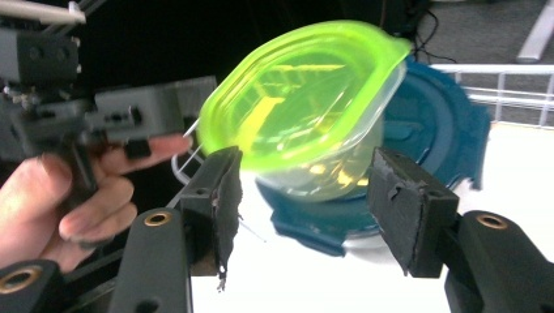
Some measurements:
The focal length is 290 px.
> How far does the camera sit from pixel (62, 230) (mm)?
180 mm.
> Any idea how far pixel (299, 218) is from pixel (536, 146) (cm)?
39.3 cm.
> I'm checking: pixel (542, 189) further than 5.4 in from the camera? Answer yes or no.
Yes.
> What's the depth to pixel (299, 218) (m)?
0.169 m.
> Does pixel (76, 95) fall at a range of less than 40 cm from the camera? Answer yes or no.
Yes.
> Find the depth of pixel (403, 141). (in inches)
6.7 in.
